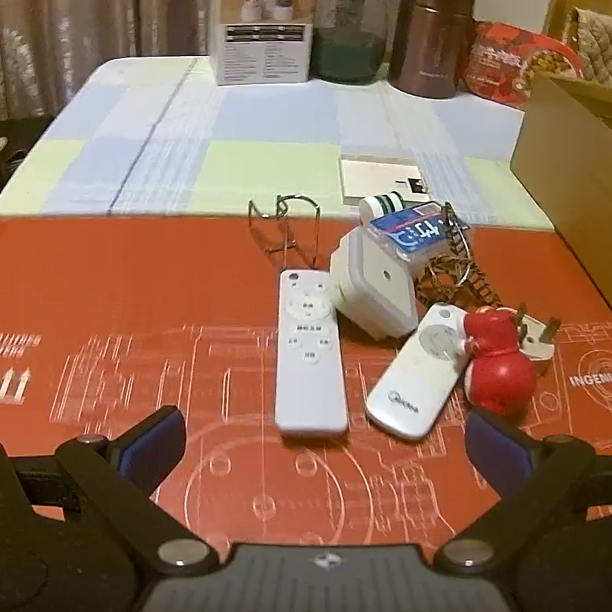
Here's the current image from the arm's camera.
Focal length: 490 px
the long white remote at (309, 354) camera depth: 29.3 cm
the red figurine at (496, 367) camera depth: 27.2 cm
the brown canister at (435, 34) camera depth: 60.9 cm
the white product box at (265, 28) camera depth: 58.0 cm
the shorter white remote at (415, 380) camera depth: 29.3 cm
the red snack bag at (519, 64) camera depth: 65.6 cm
